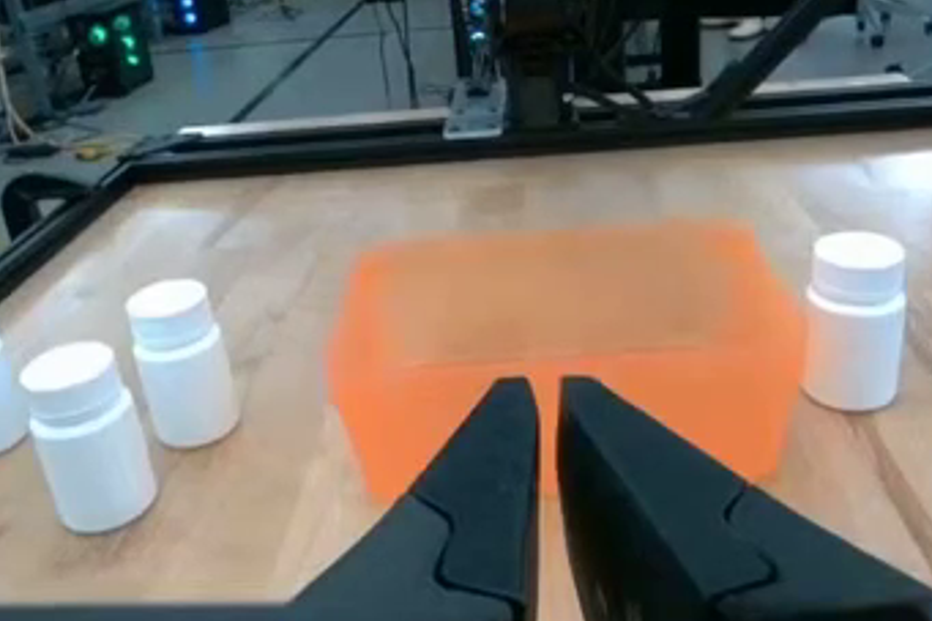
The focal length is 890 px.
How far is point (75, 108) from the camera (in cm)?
401.6
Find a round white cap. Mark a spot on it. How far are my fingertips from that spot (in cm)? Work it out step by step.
Where the fingertips would meet: pixel (538, 404), depth ≈ 11.0 cm
Round white cap: pixel (859, 258), depth ≈ 36.8 cm
Forward = object depth - fingertip depth = 36.8 - 11.0 = 25.8 cm
Right of the fingertips ≈ 15.8 cm
Down from the fingertips ≈ -1.5 cm
Distance = √(forward² + right² + down²) = √(25.8² + 15.8² + (-1.5)²) = 30.3 cm
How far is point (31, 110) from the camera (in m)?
4.003
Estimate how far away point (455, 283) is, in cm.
42.0
